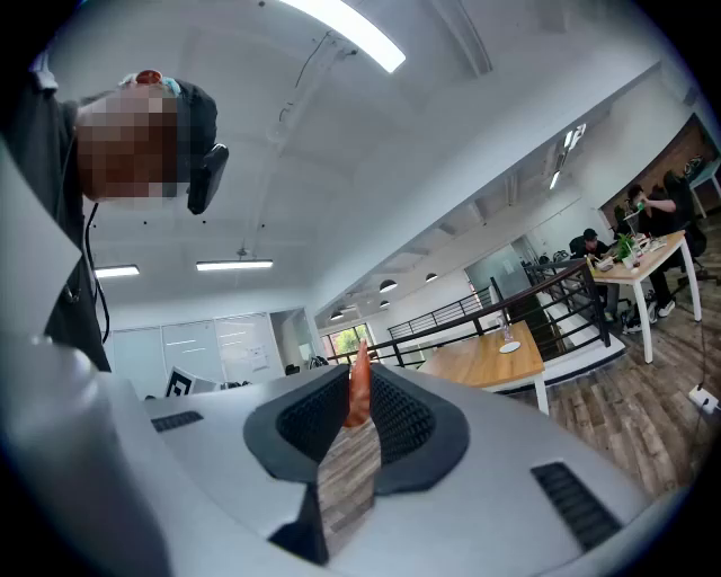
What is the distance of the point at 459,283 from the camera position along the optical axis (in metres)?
6.685

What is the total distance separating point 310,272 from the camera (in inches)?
163.90

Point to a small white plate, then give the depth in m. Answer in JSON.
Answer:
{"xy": [508, 348], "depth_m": 0.902}

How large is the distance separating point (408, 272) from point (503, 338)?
22.638 feet

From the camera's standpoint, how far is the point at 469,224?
5628 mm

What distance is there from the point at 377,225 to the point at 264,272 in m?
2.871

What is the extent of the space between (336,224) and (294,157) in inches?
58.49

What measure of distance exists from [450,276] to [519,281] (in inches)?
115.57

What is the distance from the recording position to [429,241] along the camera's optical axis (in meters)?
5.982

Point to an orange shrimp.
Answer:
(359, 391)

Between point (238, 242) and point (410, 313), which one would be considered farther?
point (410, 313)

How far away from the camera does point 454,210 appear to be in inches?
65.37

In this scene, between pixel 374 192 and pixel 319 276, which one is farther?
pixel 319 276

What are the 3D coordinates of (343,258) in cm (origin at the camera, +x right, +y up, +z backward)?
(-32.9, 47.5, -314.8)

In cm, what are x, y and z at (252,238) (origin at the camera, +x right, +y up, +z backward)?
(-209.7, 89.0, -294.9)

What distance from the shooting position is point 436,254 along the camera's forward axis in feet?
23.088

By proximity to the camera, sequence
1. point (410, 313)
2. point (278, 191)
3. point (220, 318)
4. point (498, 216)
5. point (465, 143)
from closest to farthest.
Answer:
point (465, 143), point (278, 191), point (220, 318), point (498, 216), point (410, 313)

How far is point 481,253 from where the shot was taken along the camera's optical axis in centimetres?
584.7

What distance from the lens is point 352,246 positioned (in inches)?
116.25
